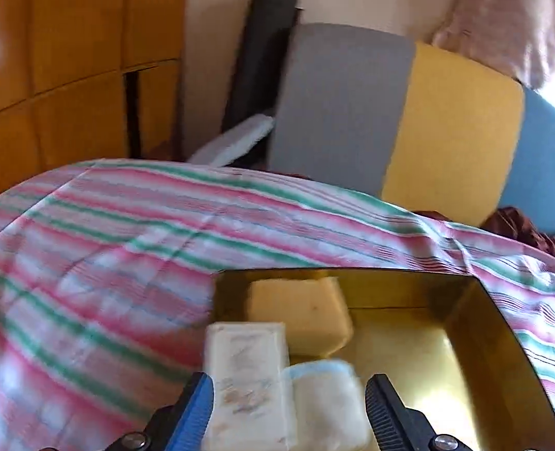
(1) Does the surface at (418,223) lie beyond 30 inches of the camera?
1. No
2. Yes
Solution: 1
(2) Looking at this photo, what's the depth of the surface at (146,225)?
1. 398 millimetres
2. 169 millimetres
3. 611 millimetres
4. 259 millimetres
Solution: 1
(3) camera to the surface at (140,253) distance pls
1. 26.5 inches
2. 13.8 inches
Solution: 2
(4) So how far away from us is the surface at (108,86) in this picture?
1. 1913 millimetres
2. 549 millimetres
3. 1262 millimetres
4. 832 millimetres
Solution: 4
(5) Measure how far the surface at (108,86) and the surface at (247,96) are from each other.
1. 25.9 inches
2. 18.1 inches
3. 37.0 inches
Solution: 2
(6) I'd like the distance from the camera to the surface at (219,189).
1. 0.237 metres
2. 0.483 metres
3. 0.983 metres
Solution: 2
